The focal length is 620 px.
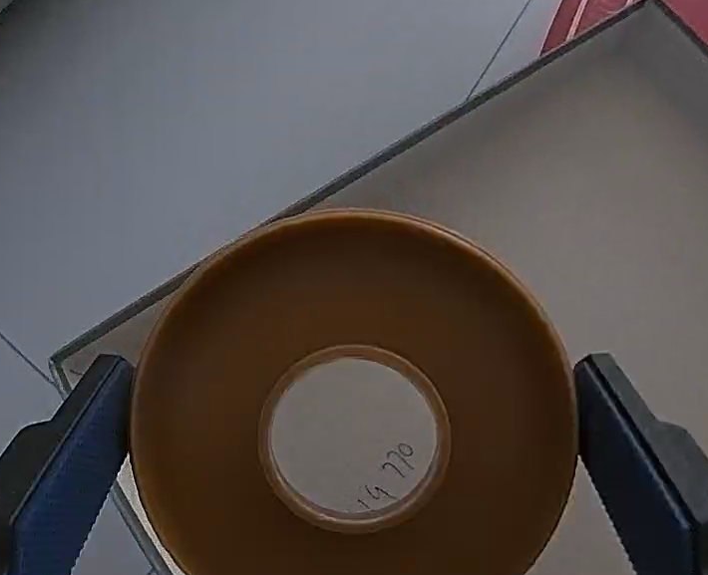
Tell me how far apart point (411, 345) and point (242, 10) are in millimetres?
815

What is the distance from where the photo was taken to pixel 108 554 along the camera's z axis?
0.611 m

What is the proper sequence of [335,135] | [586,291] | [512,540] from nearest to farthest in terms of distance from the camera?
1. [512,540]
2. [586,291]
3. [335,135]

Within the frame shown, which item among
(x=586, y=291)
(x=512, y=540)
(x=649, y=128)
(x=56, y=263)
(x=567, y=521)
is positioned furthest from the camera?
(x=56, y=263)

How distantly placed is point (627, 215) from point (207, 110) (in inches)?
24.93

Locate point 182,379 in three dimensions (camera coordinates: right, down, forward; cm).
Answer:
(-3.0, 1.7, 10.4)

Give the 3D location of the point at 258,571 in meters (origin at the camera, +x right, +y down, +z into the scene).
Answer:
(-0.016, 0.051, 0.099)

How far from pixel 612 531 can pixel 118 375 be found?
17.3cm

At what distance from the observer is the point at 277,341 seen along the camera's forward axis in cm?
10.8

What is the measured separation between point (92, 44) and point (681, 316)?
82.9cm

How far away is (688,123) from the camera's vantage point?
239mm

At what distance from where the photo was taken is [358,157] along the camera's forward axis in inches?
29.12

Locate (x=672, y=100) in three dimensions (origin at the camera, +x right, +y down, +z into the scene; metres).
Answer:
(0.146, -0.081, 0.242)

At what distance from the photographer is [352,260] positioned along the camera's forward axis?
0.354ft

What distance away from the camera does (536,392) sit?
0.337ft

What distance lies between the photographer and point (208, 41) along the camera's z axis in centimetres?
77.9

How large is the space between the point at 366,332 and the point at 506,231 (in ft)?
0.430

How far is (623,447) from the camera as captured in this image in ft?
0.284

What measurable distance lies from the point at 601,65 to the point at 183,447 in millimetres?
235

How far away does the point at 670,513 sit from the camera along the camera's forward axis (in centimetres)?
7.0

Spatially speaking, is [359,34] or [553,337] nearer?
[553,337]

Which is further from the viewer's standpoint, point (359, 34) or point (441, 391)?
point (359, 34)
